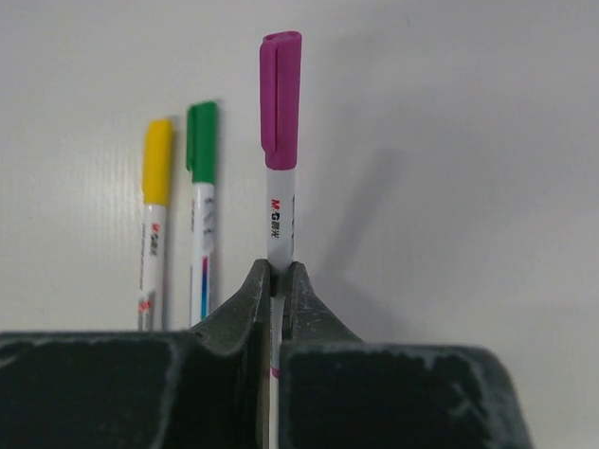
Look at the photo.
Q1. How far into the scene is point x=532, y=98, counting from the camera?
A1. 18.5cm

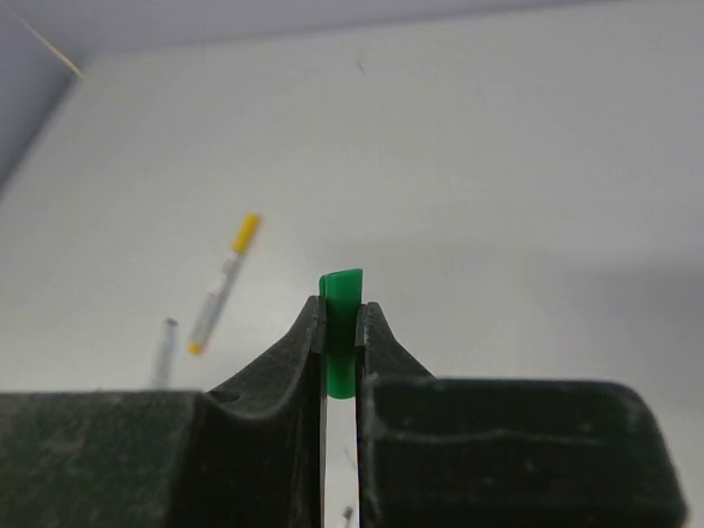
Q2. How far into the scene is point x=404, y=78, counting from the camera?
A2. 48.4cm

